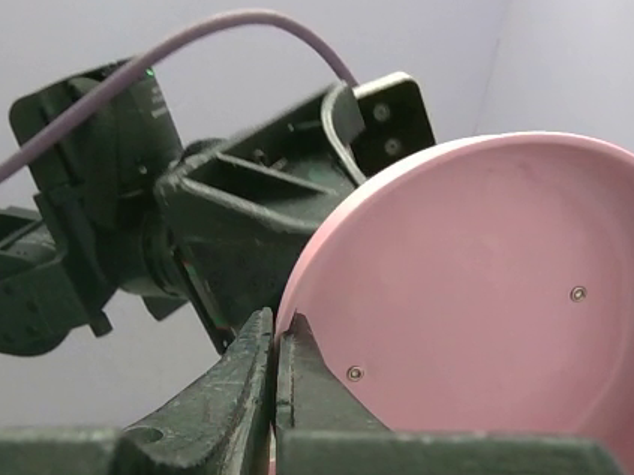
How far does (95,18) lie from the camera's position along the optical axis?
2.063 ft

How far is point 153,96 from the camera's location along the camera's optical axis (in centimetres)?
27.4

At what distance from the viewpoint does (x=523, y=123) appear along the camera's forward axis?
820 mm

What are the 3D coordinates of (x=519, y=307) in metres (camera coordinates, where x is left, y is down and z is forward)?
(-0.054, 0.019, 0.158)

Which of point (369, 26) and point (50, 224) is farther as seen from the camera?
point (369, 26)

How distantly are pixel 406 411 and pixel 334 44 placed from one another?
0.664m

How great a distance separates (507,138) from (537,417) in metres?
0.085

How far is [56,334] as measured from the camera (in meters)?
0.284

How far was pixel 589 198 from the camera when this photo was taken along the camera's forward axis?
14.6 cm

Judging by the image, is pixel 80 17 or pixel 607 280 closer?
pixel 607 280

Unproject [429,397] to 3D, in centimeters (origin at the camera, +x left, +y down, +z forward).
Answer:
(-3.1, 4.4, 16.2)

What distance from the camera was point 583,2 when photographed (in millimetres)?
738

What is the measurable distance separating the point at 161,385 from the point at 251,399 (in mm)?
768

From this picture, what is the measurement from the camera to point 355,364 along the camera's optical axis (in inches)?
6.05

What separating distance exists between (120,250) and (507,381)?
0.612ft

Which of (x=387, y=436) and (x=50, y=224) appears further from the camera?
(x=50, y=224)

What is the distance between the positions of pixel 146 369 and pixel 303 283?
716mm

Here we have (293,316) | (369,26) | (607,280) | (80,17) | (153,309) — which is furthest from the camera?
(369,26)

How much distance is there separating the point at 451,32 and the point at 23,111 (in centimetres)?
68.7

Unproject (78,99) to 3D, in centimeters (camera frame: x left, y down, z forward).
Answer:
(10.2, -5.9, 24.9)

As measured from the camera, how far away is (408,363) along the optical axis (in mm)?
158

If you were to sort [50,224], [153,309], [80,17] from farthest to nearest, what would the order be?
[80,17], [153,309], [50,224]

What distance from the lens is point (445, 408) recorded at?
0.539ft
